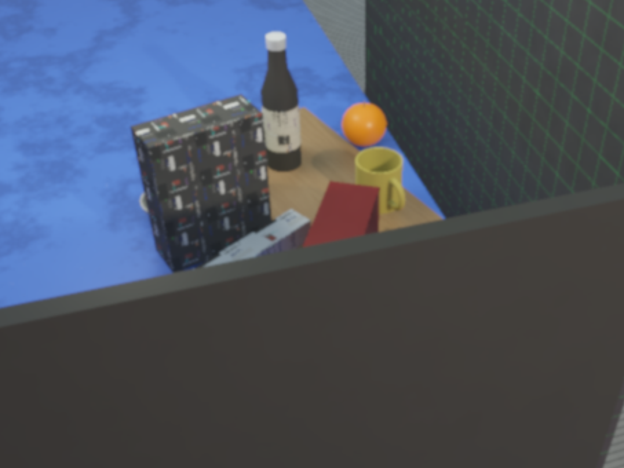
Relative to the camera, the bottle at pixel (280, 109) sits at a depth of 127 centimeters.
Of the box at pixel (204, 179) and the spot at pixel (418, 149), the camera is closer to the box at pixel (204, 179).
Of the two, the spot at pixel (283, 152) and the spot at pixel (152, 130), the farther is the spot at pixel (283, 152).
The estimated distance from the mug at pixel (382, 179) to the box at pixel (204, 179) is 28 centimeters.
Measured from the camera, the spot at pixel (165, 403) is 65 centimeters away.
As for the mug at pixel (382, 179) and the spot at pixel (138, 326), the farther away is the mug at pixel (382, 179).
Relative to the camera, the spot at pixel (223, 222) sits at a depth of 115 centimeters.
